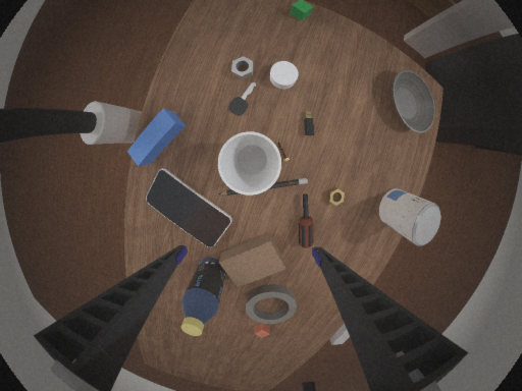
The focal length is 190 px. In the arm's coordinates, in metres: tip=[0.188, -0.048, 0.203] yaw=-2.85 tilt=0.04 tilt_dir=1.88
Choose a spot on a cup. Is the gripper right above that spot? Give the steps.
Cup: at (249, 163)
Going straight down, the gripper lands at: (254, 194)
Gap right in the picture ≈ -0.009 m
Gap up in the picture ≈ 0.052 m
Picture right, in the arm's axes = (cos(yaw), sin(yaw)) = (cos(-2.85), sin(-2.85)) = (-0.958, -0.287)
Picture up, in the arm's axes = (-sin(yaw), cos(yaw)) = (0.287, -0.958)
Move = gap right · picture right + gap up · picture up = -0.009 · (-0.958, -0.287) + 0.052 · (0.287, -0.958) = (0.024, -0.047) m
Goal = tip + move = (0.188, -0.048) + (0.024, -0.047) = (0.212, -0.095) m
Distance to move = √(0.024² + (-0.047)²) = 0.053 m
Lined up (within 0.02 m)? 0.053 ≥ 0.02, so no
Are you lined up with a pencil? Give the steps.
Pencil: at (275, 186)
Going straight down, the gripper lands at: (254, 194)
Gap right in the picture ≈ 0.034 m
Gap up in the picture ≈ 0.015 m
Picture right, in the arm's axes = (cos(yaw), sin(yaw)) = (cos(-2.85), sin(-2.85)) = (-0.958, -0.287)
Picture up, in the arm's axes = (-sin(yaw), cos(yaw)) = (0.287, -0.958)
Move = gap right · picture right + gap up · picture up = 0.034 · (-0.958, -0.287) + 0.015 · (0.287, -0.958) = (-0.028, -0.024) m
Goal = tip + move = (0.188, -0.048) + (-0.028, -0.024) = (0.160, -0.072) m
Distance to move = √((-0.028)² + (-0.024)²) = 0.037 m
Lined up (within 0.02 m)? 0.037 ≥ 0.02, so no
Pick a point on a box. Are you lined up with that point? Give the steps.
Box: at (252, 261)
Going straight down, the gripper lands at: (254, 194)
Gap right in the picture ≈ -0.004 m
Gap up in the picture ≈ -0.106 m
Picture right, in the arm's axes = (cos(yaw), sin(yaw)) = (cos(-2.85), sin(-2.85)) = (-0.958, -0.287)
Picture up, in the arm's axes = (-sin(yaw), cos(yaw)) = (0.287, -0.958)
Move = gap right · picture right + gap up · picture up = -0.004 · (-0.958, -0.287) + (-0.106) · (0.287, -0.958) = (-0.027, 0.103) m
Goal = tip + move = (0.188, -0.048) + (-0.027, 0.103) = (0.161, 0.055) m
Distance to move = √((-0.027)² + 0.103²) = 0.106 m
Lined up (within 0.02 m)? 0.106 ≥ 0.02, so no
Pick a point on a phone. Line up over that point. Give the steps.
Phone: at (188, 209)
Going straight down, the gripper lands at: (254, 194)
Gap right in the picture ≈ -0.115 m
Gap up in the picture ≈ -0.024 m
Picture right, in the arm's axes = (cos(yaw), sin(yaw)) = (cos(-2.85), sin(-2.85)) = (-0.958, -0.287)
Picture up, in the arm's axes = (-sin(yaw), cos(yaw)) = (0.287, -0.958)
Move = gap right · picture right + gap up · picture up = -0.115 · (-0.958, -0.287) + (-0.024) · (0.287, -0.958) = (0.103, 0.056) m
Goal = tip + move = (0.188, -0.048) + (0.103, 0.056) = (0.291, 0.008) m
Distance to move = √(0.103² + 0.056²) = 0.117 m
Lined up already (within 0.02 m)? 0.117 ≥ 0.02, so no
